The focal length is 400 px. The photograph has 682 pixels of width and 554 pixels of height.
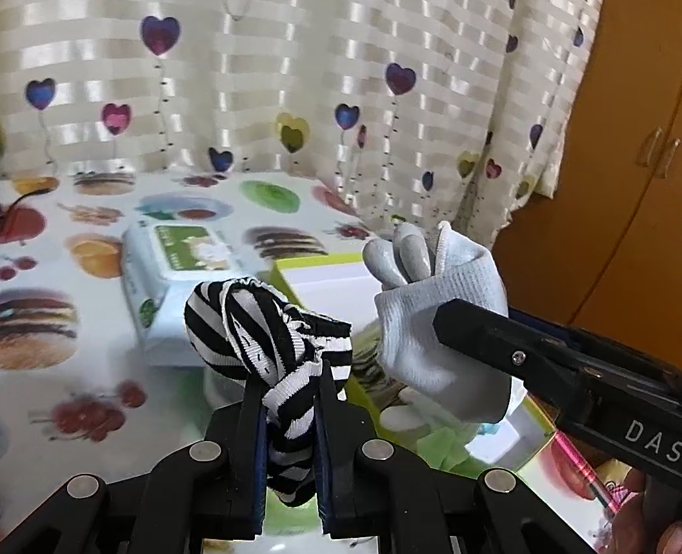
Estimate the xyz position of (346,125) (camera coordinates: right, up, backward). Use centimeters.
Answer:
(1.5, 25.7, -64.5)

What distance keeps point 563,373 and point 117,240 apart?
1.382ft

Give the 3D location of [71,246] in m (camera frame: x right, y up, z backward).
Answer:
(-0.281, 0.031, -0.348)

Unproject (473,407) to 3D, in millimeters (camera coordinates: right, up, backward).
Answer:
(56, -54, -154)

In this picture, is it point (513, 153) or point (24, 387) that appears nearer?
point (24, 387)

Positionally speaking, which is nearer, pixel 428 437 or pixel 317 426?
pixel 317 426

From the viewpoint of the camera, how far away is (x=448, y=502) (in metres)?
0.07

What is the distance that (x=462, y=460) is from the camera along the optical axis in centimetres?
23.8

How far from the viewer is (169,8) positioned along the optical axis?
44.1 cm

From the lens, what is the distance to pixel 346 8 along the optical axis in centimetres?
53.0

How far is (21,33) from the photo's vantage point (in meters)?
0.32

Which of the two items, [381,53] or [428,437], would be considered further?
[381,53]

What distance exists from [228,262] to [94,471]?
0.607ft

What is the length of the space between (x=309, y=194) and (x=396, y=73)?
323 millimetres

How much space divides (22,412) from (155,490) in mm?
229

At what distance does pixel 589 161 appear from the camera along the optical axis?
0.84m

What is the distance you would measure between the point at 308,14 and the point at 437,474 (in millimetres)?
654

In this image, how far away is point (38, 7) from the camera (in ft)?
1.01

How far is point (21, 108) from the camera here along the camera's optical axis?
1.227 ft

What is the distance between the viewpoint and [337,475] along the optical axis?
7.6 centimetres

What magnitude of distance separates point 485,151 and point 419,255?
2.932 ft

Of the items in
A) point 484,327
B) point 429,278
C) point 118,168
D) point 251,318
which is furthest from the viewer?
point 118,168

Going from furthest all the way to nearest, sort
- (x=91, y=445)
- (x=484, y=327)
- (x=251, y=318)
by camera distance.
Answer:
(x=91, y=445) > (x=484, y=327) > (x=251, y=318)
